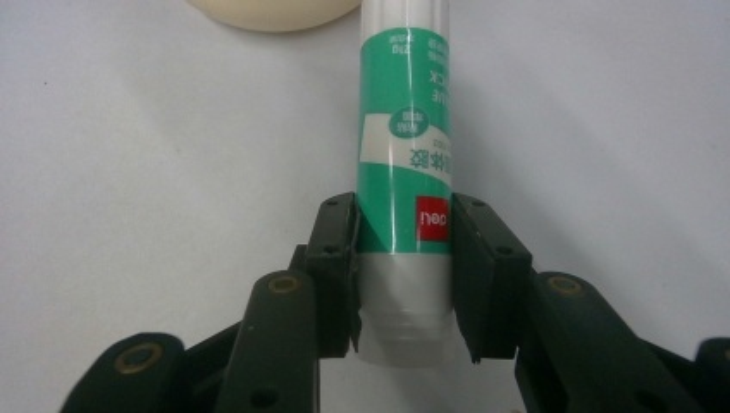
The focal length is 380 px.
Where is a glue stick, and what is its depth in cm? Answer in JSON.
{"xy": [403, 166], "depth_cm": 7.5}
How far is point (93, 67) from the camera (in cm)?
14.5
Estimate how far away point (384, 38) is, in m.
0.079
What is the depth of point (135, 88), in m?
0.143
